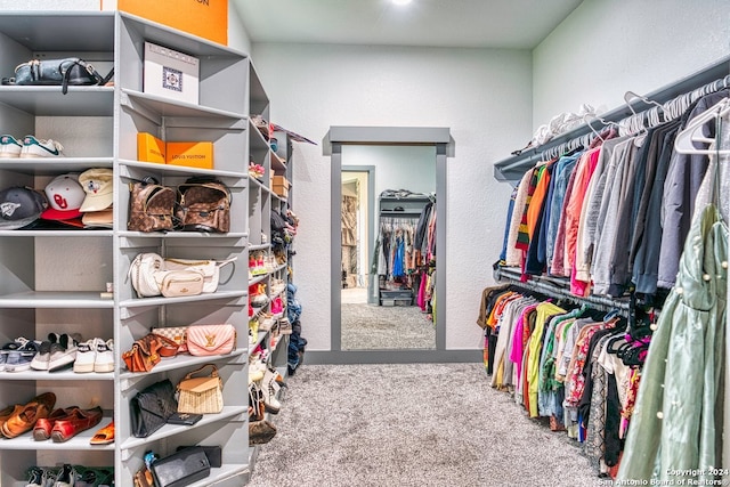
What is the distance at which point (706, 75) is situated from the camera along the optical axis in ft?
5.00

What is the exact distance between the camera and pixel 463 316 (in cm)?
370

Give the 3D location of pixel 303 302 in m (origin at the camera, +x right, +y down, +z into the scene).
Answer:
(-0.56, 0.55, 3.62)

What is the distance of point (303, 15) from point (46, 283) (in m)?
2.54

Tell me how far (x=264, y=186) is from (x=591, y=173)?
1799 millimetres

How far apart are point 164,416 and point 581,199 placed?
2.28m

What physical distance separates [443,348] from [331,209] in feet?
5.42

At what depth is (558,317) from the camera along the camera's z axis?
237cm

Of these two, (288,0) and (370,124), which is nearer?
(288,0)

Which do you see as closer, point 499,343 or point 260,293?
point 260,293

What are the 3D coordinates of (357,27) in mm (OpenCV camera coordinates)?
(-62, -1796, 3279)

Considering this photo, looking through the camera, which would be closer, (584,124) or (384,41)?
(584,124)

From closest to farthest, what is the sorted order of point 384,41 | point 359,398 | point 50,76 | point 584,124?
point 50,76 → point 584,124 → point 359,398 → point 384,41

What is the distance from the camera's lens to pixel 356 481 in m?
1.89

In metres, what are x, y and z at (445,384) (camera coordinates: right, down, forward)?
(0.63, 1.11, 3.10)

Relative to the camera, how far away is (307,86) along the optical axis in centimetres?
357

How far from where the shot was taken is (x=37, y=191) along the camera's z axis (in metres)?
1.69

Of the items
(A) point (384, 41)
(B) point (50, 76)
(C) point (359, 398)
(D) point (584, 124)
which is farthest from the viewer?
(A) point (384, 41)

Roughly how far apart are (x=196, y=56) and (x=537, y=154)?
96.0 inches

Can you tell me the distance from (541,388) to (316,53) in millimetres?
3232

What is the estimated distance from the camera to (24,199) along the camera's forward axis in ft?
5.17

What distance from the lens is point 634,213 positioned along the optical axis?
1.70 metres

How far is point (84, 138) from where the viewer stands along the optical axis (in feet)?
5.92
